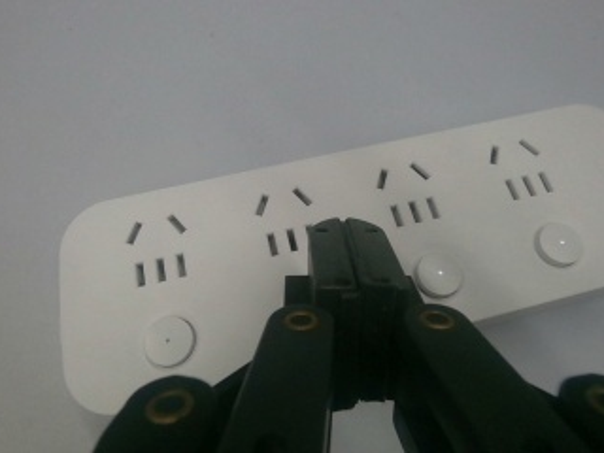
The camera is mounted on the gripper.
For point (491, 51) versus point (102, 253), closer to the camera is point (102, 253).
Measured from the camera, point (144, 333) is 118 mm away.
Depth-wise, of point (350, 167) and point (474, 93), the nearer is point (350, 167).
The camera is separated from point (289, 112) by 185 mm.
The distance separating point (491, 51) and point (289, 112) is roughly 104 mm.
